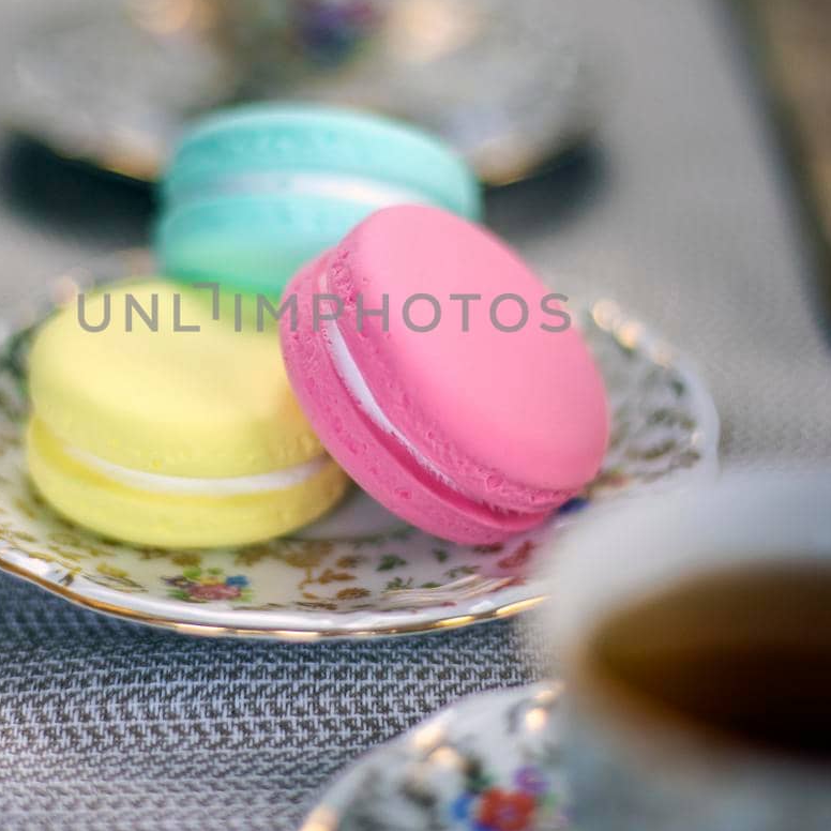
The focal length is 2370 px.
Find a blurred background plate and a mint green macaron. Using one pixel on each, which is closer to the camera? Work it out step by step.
Blurred background plate: pixel (419, 78), depth: about 51.4 cm
Mint green macaron: pixel (291, 187), depth: about 38.2 cm
Depths: 38.2 < 51.4
Answer: mint green macaron
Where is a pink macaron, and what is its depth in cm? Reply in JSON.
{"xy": [446, 376], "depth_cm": 34.1}
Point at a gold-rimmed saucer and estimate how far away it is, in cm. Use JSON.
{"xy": [307, 561], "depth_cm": 35.9}
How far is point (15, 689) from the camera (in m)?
0.343
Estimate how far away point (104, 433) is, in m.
0.355
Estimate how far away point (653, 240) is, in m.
0.471
